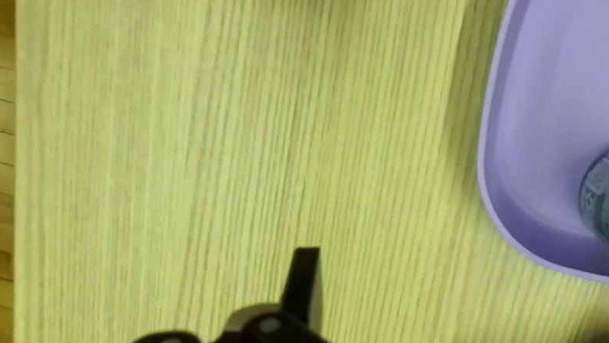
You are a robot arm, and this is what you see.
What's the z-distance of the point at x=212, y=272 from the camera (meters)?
Depth: 0.333 meters.
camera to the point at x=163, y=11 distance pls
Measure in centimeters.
The point at x=163, y=11 sits about 30.7 centimeters away.
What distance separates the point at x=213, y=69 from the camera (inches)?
12.2 inches, roughly.
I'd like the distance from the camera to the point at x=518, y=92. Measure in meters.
That's 0.289 meters.
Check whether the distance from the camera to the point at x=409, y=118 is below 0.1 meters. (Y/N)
N
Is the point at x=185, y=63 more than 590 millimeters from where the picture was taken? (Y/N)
N
